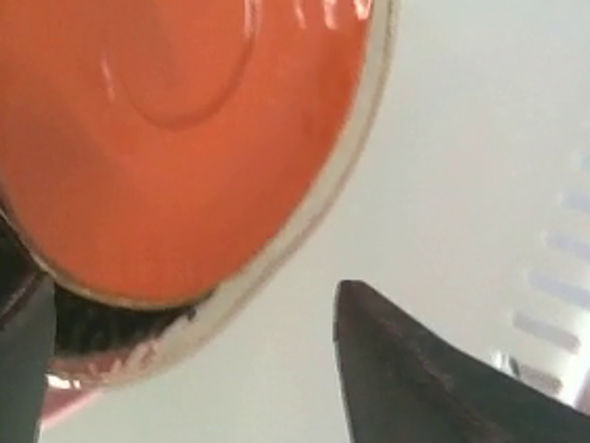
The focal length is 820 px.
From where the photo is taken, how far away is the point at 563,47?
0.781 ft

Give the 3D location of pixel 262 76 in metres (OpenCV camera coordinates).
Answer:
(-0.008, -0.034, 0.190)

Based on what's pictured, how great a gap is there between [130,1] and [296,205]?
0.247 ft

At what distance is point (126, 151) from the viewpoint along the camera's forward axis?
0.548ft

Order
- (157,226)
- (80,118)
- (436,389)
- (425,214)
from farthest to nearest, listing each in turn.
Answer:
(425,214) > (157,226) > (80,118) > (436,389)

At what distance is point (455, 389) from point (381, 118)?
0.162m

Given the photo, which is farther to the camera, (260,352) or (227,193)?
(260,352)

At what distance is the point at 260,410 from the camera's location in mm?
245

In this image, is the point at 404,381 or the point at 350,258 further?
the point at 350,258

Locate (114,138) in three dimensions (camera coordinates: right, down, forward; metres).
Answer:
(-0.037, -0.017, 0.164)

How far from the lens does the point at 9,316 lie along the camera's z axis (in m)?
0.125

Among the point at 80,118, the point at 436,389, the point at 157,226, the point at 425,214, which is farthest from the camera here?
the point at 425,214

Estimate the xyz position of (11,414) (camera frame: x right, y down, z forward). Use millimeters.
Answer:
(-45, 31, 128)

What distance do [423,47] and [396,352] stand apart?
14.9cm

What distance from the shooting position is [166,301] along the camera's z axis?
189mm

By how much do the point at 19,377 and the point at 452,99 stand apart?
0.157 metres

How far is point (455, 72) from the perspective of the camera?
0.245 metres

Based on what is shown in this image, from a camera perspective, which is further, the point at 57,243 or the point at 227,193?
the point at 227,193

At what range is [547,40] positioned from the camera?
9.40 inches

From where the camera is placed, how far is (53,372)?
7.07 inches

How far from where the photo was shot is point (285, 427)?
0.792 ft

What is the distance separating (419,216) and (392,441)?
0.421 ft

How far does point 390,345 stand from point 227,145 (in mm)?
82
